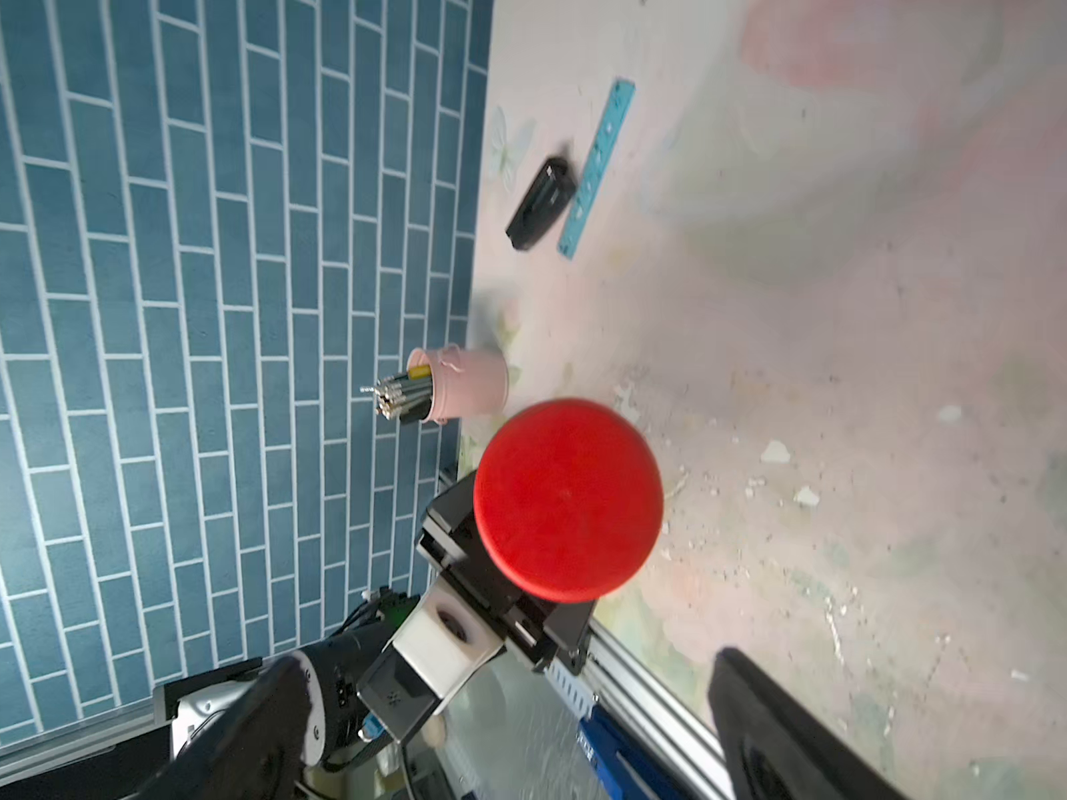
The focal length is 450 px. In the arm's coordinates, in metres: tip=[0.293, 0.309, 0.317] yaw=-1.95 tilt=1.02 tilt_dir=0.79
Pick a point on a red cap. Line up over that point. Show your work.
Red cap: at (569, 499)
Spot straight below the gripper: (944, 470)
Offset right in the image ~ -0.032 m
Offset up in the image ~ 0.018 m (as if seen from straight overhead; perspective puts the point's pixel below the landing spot)
Image right, in the arm's axes = (cos(yaw), sin(yaw)) = (cos(-1.95), sin(-1.95)) = (-0.370, -0.929)
Image up, in the arm's axes = (-sin(yaw), cos(yaw)) = (0.929, -0.370)
Move = offset right * image right + offset up * image up = -0.032 * (-0.370, -0.929) + 0.018 * (0.929, -0.370) = (0.029, 0.023) m
Goal = tip + move = (0.293, 0.309) + (0.029, 0.023) = (0.322, 0.332) m
Distance to move = sqrt(0.029**2 + 0.023**2) = 0.037 m
Already lined up (within 0.02 m)? 0.037 >= 0.02, so no
